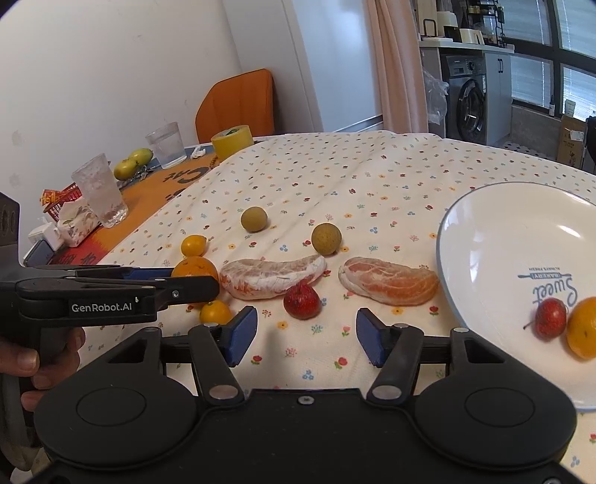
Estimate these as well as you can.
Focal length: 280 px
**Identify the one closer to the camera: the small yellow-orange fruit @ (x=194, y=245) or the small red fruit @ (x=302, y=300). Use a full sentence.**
Of the small yellow-orange fruit @ (x=194, y=245) and the small red fruit @ (x=302, y=300), nearest the camera position is the small red fruit.

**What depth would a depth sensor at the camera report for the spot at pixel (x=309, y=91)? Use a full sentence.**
Relative to the camera, the spot at pixel (x=309, y=91) sits at a depth of 34.0 inches.

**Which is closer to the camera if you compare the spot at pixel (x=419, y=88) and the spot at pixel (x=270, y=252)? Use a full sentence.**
The nearer to the camera, of the spot at pixel (x=419, y=88) and the spot at pixel (x=270, y=252), is the spot at pixel (x=270, y=252).

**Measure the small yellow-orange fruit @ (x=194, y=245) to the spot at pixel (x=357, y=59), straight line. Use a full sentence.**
The distance of the small yellow-orange fruit @ (x=194, y=245) from the spot at pixel (x=357, y=59) is about 38.9 inches.

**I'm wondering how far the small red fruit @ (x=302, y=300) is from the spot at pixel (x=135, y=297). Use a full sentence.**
The spot at pixel (x=135, y=297) and the small red fruit @ (x=302, y=300) are 4.1 inches apart.

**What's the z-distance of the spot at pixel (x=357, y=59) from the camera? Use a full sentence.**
The depth of the spot at pixel (x=357, y=59) is 34.5 inches.

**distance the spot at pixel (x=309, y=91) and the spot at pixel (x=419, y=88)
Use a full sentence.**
The distance separating the spot at pixel (x=309, y=91) and the spot at pixel (x=419, y=88) is roughly 20.6 inches.

